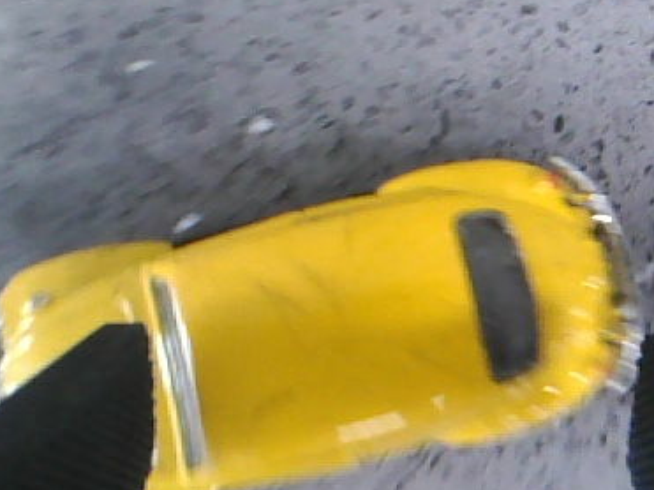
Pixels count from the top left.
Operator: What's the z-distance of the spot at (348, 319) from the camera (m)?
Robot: Around 0.12 m.
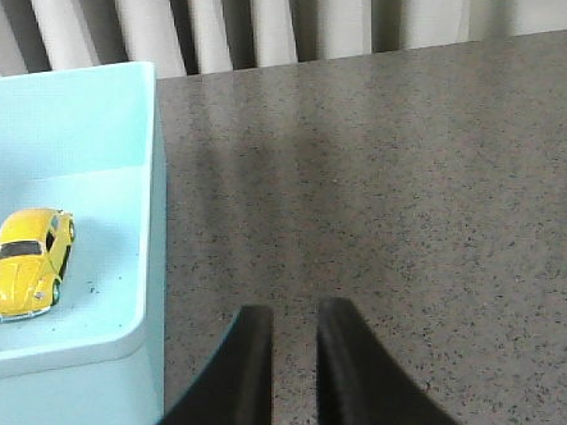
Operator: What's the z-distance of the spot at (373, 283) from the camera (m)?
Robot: Around 0.44 m.
